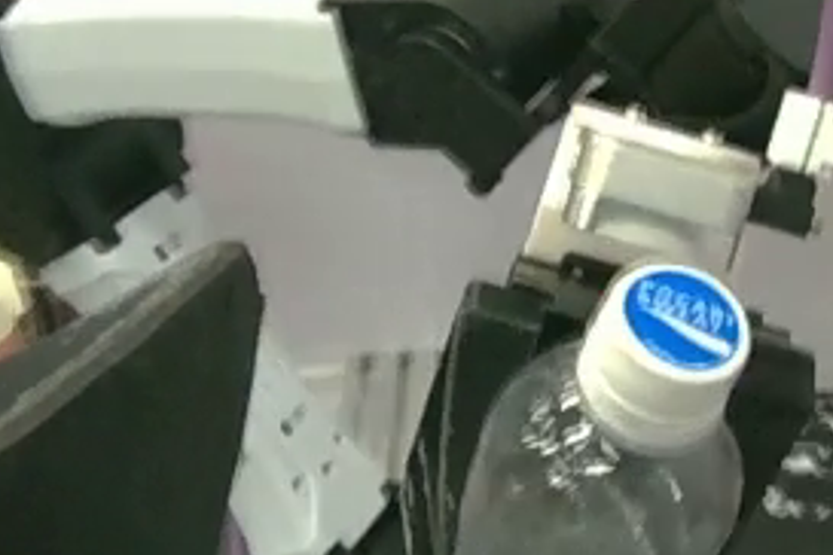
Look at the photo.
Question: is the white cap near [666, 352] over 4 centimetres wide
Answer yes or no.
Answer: no

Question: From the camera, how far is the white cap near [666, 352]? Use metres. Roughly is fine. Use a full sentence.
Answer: The white cap near [666, 352] lies at roughly 0.22 metres from the camera.

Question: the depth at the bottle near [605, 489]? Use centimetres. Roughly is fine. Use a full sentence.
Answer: The estimated depth of the bottle near [605, 489] from the camera is 24 centimetres.

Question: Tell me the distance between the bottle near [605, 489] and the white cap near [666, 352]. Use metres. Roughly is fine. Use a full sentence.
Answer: The estimated distance from the white cap near [666, 352] to the bottle near [605, 489] is 0.04 metres.

